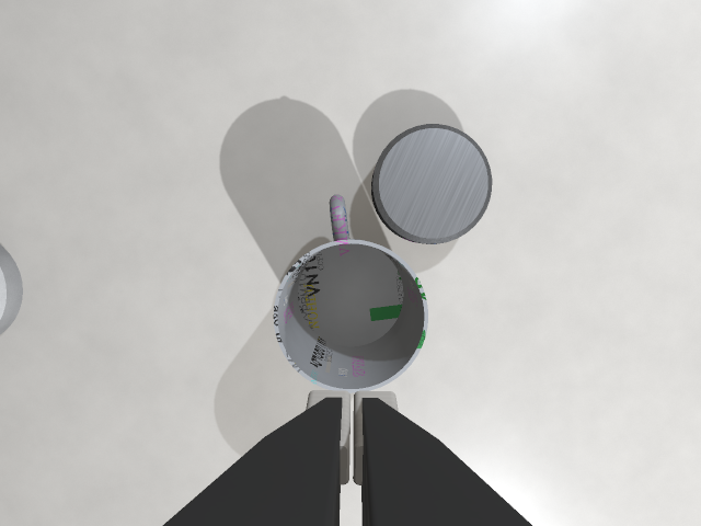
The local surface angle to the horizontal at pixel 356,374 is 90°.
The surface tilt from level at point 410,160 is 0°.
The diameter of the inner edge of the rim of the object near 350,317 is 8.4 centimetres.
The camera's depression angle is 86°.
